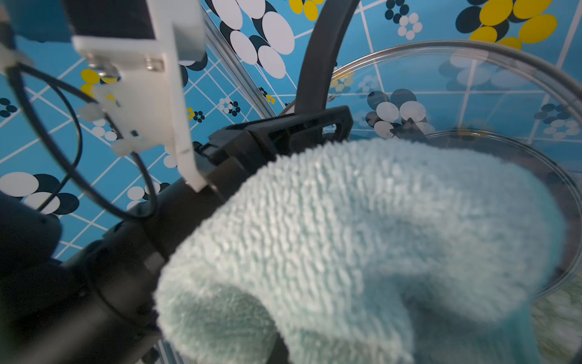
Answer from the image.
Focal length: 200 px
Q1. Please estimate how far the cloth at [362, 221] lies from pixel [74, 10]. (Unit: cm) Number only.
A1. 11.4

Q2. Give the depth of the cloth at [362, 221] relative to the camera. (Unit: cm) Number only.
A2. 5.1

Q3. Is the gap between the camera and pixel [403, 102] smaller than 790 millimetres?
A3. yes

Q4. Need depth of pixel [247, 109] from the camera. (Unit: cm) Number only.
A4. 73.2

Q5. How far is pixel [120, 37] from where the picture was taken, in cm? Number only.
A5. 7.6

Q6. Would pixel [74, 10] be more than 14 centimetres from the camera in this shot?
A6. no

